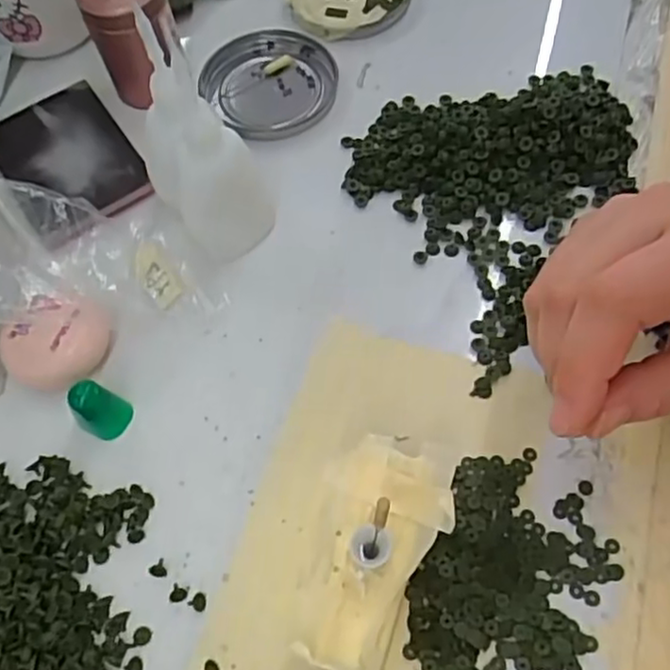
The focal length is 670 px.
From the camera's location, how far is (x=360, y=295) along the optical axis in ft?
1.092

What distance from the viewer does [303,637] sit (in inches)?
9.24

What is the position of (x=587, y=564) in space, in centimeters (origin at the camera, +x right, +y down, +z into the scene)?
(10.1, 9.2, 27.0)

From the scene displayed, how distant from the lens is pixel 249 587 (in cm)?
27.4

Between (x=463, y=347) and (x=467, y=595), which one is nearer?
(x=467, y=595)

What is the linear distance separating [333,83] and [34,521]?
28.2cm

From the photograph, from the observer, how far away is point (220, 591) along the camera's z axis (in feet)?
0.898

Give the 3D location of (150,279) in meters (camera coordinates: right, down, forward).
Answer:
(-0.093, -0.028, 0.339)

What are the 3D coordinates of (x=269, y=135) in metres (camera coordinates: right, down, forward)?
(-0.037, -0.113, 0.380)

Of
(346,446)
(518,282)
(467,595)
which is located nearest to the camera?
(467,595)

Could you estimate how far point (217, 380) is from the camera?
1.039 feet

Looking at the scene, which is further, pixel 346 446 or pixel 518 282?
pixel 518 282

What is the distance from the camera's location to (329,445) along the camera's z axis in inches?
11.74

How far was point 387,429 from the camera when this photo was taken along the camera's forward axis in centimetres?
30.1

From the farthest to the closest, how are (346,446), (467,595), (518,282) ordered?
(518,282), (346,446), (467,595)

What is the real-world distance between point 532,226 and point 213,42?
24.6 cm

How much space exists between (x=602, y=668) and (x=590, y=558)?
4.0 cm

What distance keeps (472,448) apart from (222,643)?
0.426 ft

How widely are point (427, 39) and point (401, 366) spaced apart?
233mm

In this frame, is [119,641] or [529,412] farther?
[529,412]

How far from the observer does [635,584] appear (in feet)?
0.873

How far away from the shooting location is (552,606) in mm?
264

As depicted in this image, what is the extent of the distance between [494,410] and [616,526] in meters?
0.068
